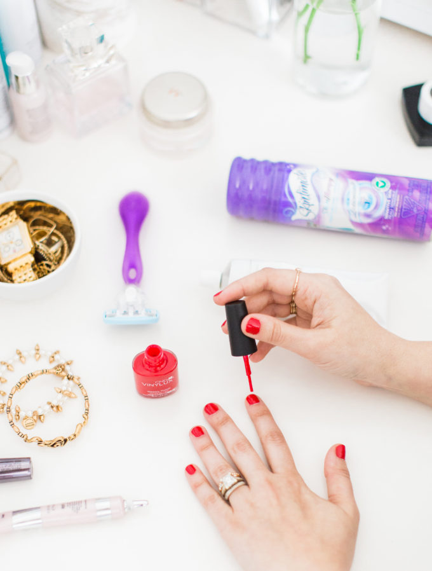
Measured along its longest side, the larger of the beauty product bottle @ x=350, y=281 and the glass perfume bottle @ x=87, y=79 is the beauty product bottle.
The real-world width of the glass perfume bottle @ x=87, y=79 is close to 76 millimeters.
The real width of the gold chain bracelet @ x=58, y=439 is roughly 68 millimeters.
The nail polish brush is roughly 20 millimeters across.
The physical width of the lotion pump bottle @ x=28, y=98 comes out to 34 millimeters.
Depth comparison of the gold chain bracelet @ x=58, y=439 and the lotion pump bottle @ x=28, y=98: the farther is the lotion pump bottle.
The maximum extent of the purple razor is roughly 118 millimeters.
